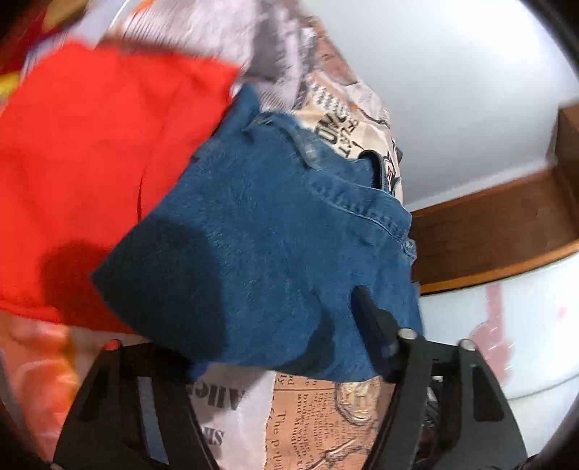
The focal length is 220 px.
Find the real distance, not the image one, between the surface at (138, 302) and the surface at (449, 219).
roughly 215.2cm
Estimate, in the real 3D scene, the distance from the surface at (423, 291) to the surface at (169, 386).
roughly 140.6cm
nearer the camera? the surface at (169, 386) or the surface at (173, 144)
the surface at (169, 386)
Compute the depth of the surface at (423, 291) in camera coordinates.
roughly 113.7cm
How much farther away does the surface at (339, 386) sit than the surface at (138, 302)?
roughly 12.9cm
